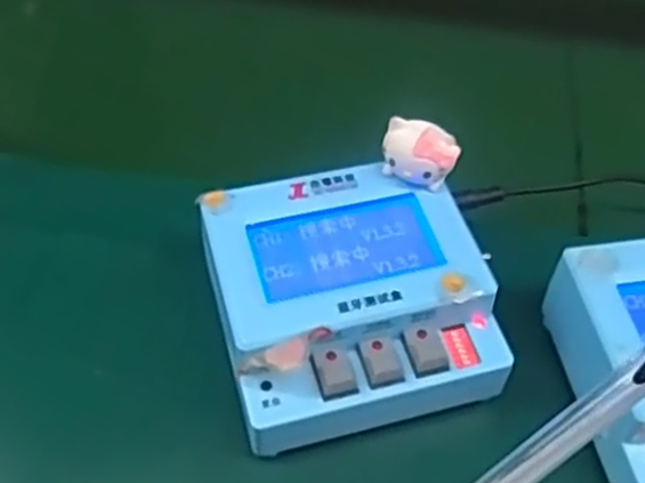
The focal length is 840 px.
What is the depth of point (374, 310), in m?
0.309
